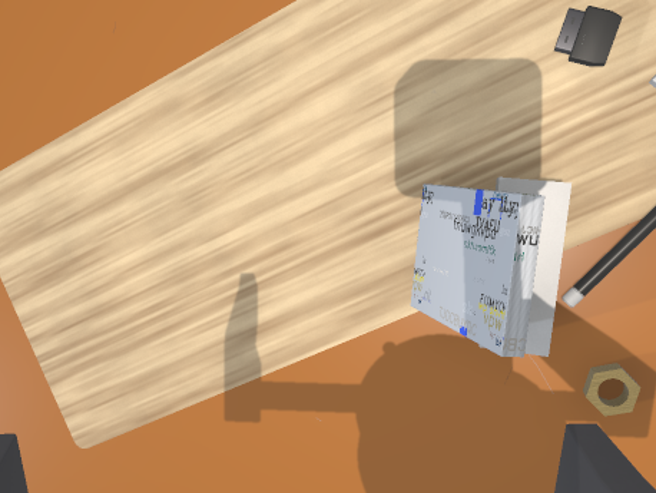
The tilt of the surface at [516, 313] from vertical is 63 deg.
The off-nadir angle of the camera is 13 deg.
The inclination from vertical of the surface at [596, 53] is 88 deg.
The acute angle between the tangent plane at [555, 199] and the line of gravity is 90 deg.
